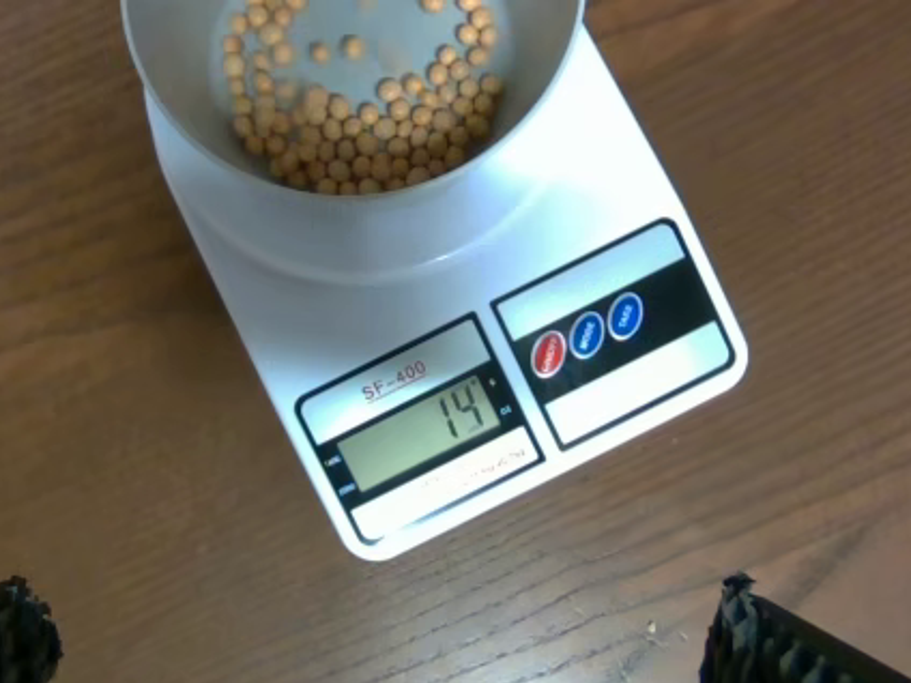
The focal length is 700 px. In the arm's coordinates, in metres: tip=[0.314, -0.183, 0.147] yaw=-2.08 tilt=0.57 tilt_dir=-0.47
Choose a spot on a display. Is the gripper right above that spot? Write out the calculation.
Display: pixel (422, 419)
Where the gripper would land: (390, 534)
Gap right in the picture ≈ 0.010 m
Gap up in the picture ≈ 0.039 m
Picture right, in the arm's axes = (cos(yaw), sin(yaw)) = (cos(-2.08), sin(-2.08)) = (-0.487, -0.873)
Picture up, in the arm's axes = (-sin(yaw), cos(yaw)) = (0.873, -0.487)
Move = gap right · picture right + gap up · picture up = 0.010 · (-0.487, -0.873) + 0.039 · (0.873, -0.487) = (0.029, -0.028) m
Goal = tip + move = (0.314, -0.183) + (0.029, -0.028) = (0.343, -0.211) m
Length of the move = √(0.029² + (-0.028)²) = 0.040 m
Lined up (within 0.02 m)? 0.040 ≥ 0.02, so no
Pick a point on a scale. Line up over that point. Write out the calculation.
Scale: pixel (271, 323)
Where the gripper would land: (390, 534)
Gap right in the picture ≈ -0.040 m
Gap up in the picture ≈ 0.070 m
Picture right, in the arm's axes = (cos(yaw), sin(yaw)) = (cos(-2.08), sin(-2.08)) = (-0.487, -0.873)
Picture up, in the arm's axes = (-sin(yaw), cos(yaw)) = (0.873, -0.487)
Move = gap right · picture right + gap up · picture up = -0.040 · (-0.487, -0.873) + 0.070 · (0.873, -0.487) = (0.081, 0.001) m
Goal = tip + move = (0.314, -0.183) + (0.081, 0.001) = (0.395, -0.182) m
Length of the move = √(0.081² + 0.001²) = 0.081 m
Lined up before moving (within 0.02 m)? 0.081 ≥ 0.02, so no
